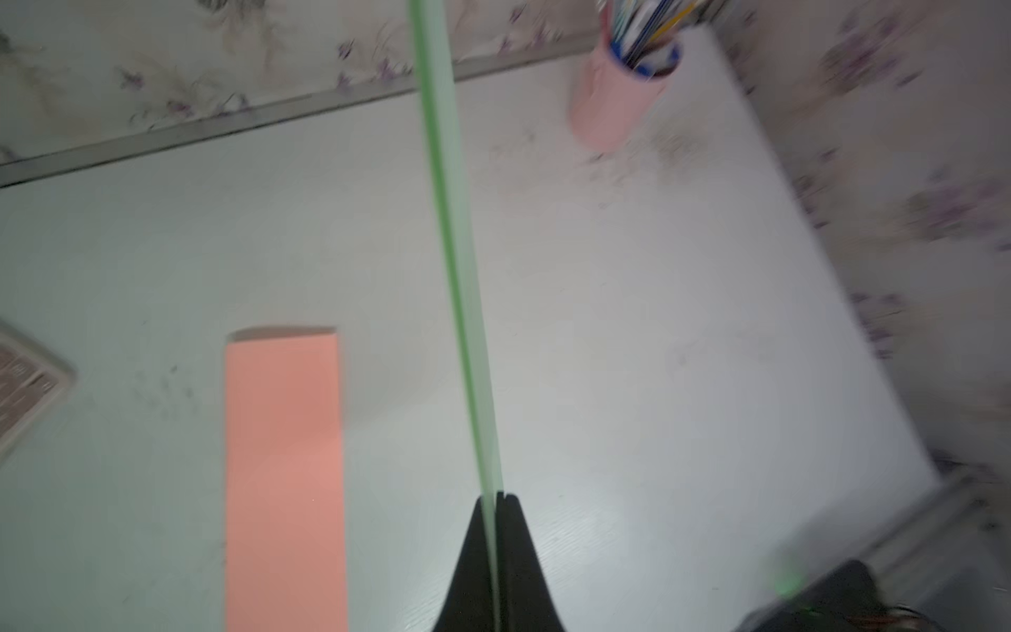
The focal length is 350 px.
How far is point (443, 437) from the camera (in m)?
0.387
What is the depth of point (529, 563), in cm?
7.1
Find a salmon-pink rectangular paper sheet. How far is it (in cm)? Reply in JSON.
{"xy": [286, 580], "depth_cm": 34.2}
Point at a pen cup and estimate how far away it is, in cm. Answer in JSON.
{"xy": [616, 95], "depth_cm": 41.0}
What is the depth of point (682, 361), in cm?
44.4
